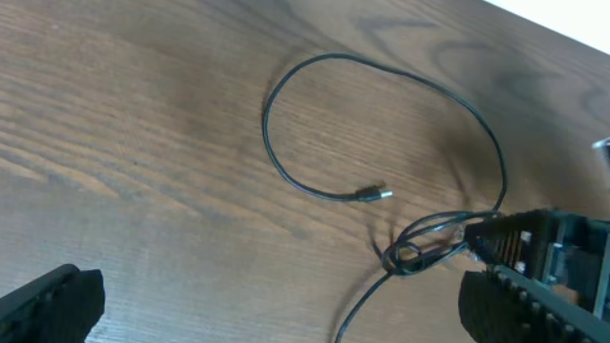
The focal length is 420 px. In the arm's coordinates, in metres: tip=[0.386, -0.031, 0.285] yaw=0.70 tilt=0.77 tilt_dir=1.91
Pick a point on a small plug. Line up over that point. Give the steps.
Small plug: pixel (368, 194)
Going straight down, the gripper lands at: (175, 258)
Offset right in the picture: about 0.190 m
Offset up in the picture: about 0.065 m
Picture right, in the arm's axes = (cos(yaw), sin(yaw)) = (cos(0.70), sin(0.70)) = (0.765, 0.644)
Picture up, in the arm's axes = (-sin(yaw), cos(yaw)) = (-0.644, 0.765)
Move = offset right * picture right + offset up * picture up = 0.190 * (0.765, 0.644) + 0.065 * (-0.644, 0.765) = (0.103, 0.172) m
Target = tip + move = (0.386, -0.031) + (0.103, 0.172) = (0.489, 0.141) m
Distance to move = sqrt(0.103^2 + 0.172^2) = 0.200 m
Lined up before the move (within 0.02 m)? 0.200 >= 0.02, so no
